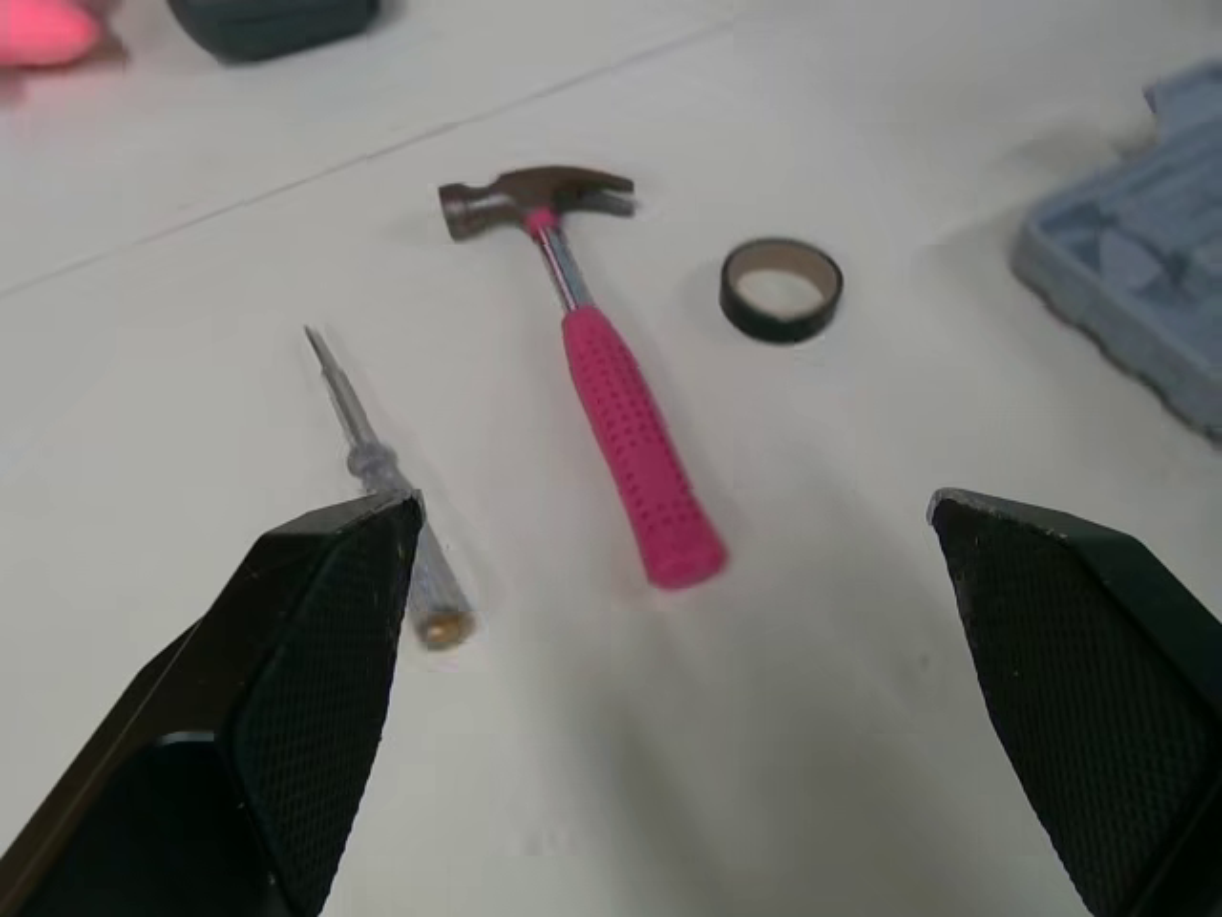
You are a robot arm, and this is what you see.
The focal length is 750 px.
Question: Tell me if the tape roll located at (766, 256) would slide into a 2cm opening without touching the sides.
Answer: no

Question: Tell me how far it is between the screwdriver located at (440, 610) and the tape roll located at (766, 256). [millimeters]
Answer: 170mm

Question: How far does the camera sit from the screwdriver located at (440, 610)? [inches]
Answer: 8.0in

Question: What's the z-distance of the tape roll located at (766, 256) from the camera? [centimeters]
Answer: 27.5cm

